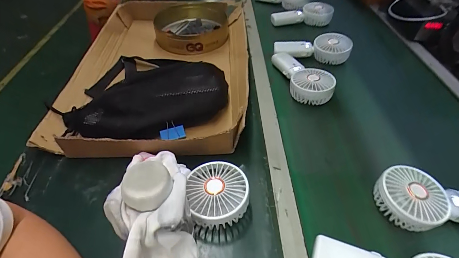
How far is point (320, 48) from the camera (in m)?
0.65
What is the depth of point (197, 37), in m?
0.69
